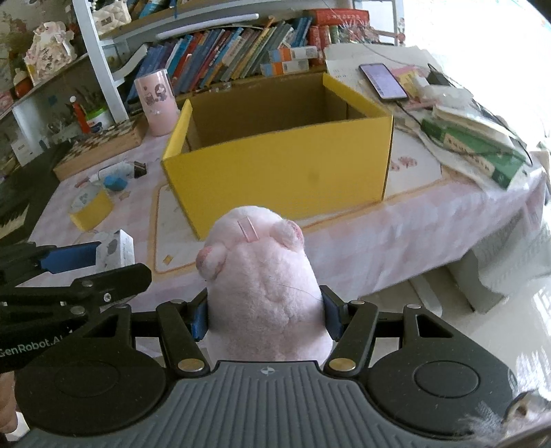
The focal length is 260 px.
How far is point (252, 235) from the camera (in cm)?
10.5
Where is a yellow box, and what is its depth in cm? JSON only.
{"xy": [301, 146], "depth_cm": 23.5}
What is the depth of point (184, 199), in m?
0.259
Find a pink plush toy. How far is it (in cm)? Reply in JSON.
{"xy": [264, 296], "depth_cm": 9.8}
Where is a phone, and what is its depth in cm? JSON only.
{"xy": [383, 81], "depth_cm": 49.4}
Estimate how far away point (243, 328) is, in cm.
9.7
